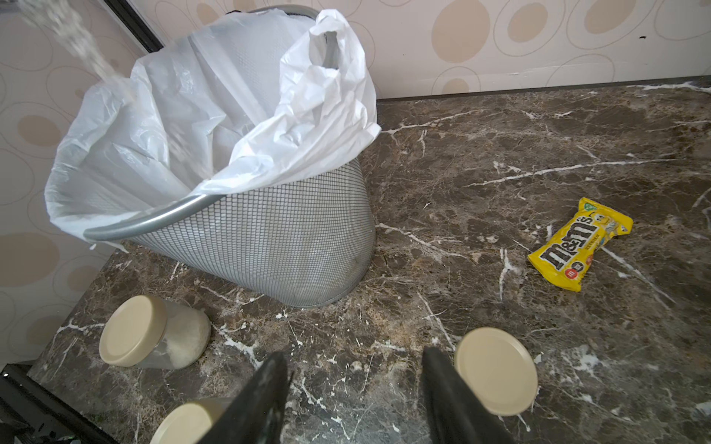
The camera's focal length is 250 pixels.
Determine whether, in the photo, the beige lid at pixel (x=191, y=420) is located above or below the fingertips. Below
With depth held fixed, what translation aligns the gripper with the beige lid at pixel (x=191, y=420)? Left 17 centimetres / down 19 centimetres
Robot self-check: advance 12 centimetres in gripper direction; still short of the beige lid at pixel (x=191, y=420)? No
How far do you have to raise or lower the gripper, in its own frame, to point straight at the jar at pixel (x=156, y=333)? Down 18 centimetres
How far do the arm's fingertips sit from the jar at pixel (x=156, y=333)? About 36 centimetres
